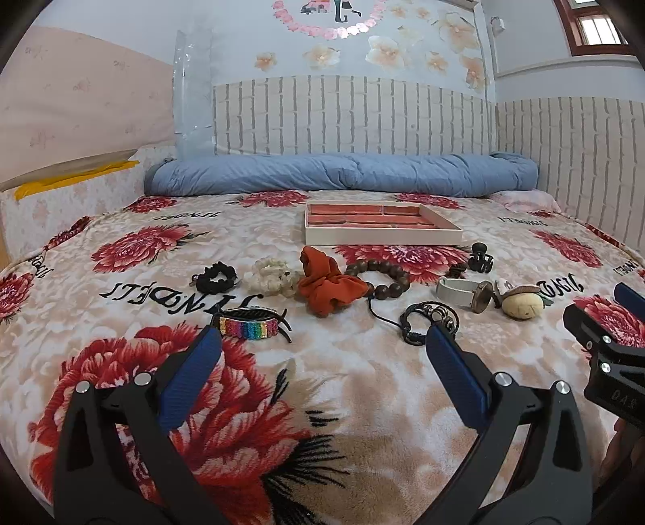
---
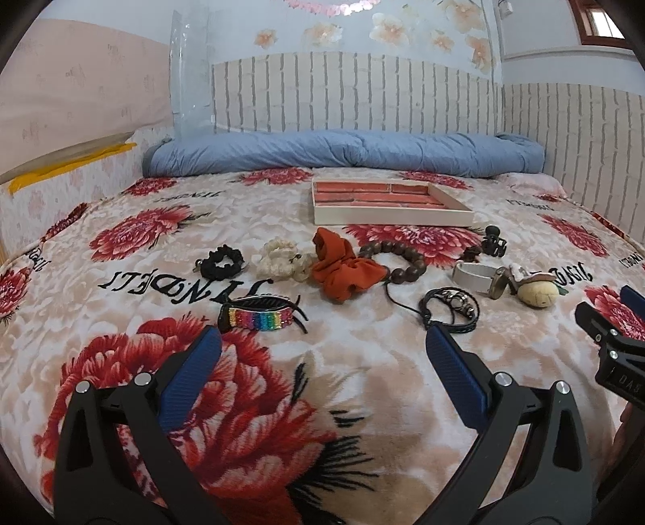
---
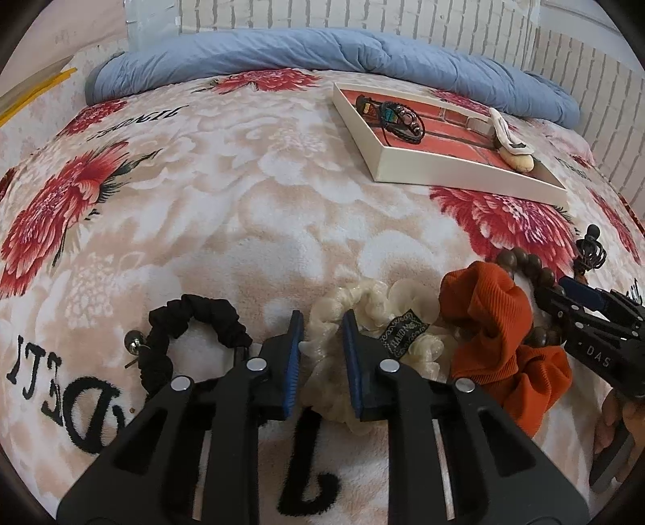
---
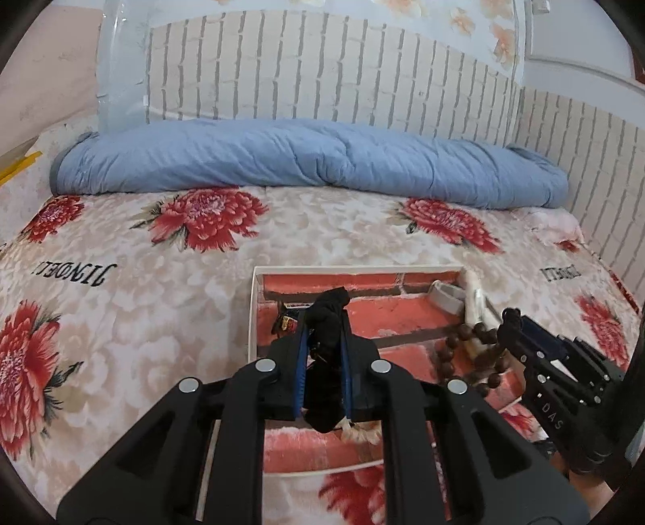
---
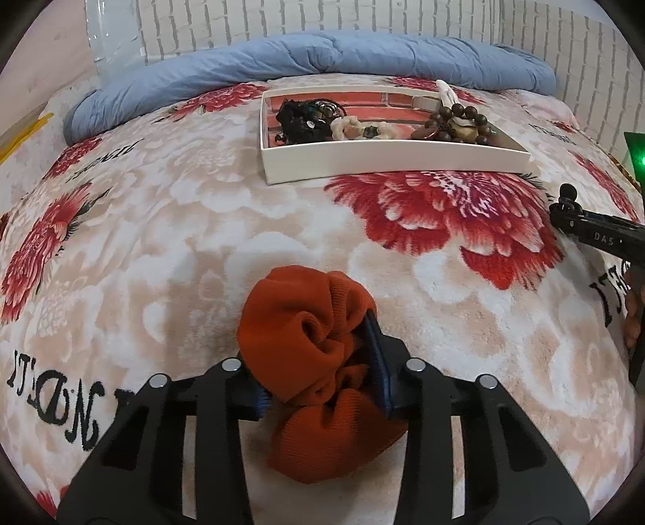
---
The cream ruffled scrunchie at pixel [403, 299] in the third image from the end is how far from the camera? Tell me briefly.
It's 5.4 inches away.

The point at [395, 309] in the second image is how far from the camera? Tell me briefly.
It's 9.8 inches away.

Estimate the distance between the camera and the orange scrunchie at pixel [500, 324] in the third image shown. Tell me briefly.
Around 2.9 inches.

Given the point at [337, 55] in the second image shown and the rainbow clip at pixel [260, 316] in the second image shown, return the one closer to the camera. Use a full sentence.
I'd say the rainbow clip at pixel [260, 316] in the second image shown.

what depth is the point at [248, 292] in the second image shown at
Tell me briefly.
10.9 inches, roughly.

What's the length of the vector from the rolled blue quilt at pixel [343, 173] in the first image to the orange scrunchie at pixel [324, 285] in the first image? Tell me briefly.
It comes to 31.9 inches.

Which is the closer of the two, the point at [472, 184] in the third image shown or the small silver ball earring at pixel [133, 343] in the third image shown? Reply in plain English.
The small silver ball earring at pixel [133, 343] in the third image shown, I think.

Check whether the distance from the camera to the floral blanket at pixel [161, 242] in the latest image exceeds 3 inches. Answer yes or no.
yes

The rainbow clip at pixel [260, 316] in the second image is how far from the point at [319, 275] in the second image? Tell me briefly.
It's about 3.1 inches.

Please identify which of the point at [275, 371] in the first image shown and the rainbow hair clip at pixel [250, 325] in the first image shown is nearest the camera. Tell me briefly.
Closer: the point at [275, 371] in the first image shown

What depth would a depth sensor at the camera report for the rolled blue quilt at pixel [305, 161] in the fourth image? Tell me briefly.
The depth is 23.0 inches.

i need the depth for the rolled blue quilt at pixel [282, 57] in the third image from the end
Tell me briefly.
It's roughly 20.4 inches from the lens.

